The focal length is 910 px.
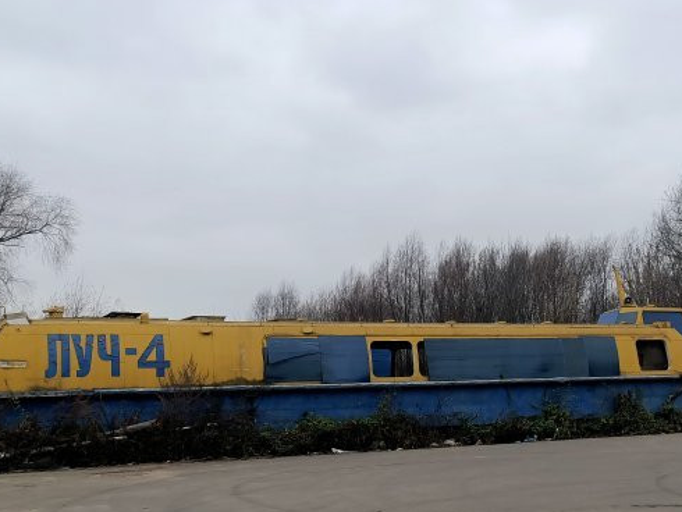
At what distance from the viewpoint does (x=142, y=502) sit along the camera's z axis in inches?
435

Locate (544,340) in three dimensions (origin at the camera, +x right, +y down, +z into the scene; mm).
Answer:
(4838, 2011, 21145)

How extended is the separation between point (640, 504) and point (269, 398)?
33.1ft

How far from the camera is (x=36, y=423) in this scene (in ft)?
55.1

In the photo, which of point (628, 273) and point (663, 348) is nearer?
point (663, 348)

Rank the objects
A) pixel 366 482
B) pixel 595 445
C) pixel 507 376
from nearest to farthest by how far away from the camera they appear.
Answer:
pixel 366 482 < pixel 595 445 < pixel 507 376

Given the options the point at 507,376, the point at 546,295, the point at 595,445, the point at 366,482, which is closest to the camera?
the point at 366,482

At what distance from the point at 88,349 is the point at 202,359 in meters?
2.14

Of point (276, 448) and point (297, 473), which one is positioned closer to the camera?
point (297, 473)

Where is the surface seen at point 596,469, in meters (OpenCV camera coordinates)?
(3.79, 3.19, 13.07)

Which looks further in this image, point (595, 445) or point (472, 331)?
point (472, 331)

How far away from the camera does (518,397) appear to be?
20.2 m

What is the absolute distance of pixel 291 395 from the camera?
18715mm

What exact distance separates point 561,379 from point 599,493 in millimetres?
10153

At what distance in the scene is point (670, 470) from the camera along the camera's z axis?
12600mm

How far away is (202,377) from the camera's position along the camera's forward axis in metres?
18.9

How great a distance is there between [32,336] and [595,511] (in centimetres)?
1235

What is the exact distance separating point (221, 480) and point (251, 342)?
253 inches

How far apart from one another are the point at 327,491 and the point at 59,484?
4177 millimetres

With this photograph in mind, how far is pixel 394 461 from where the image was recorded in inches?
608

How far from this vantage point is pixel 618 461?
14178 mm

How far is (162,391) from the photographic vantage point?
17.8 metres

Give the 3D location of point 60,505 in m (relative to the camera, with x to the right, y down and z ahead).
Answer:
(-3.21, 2.92, 11.08)
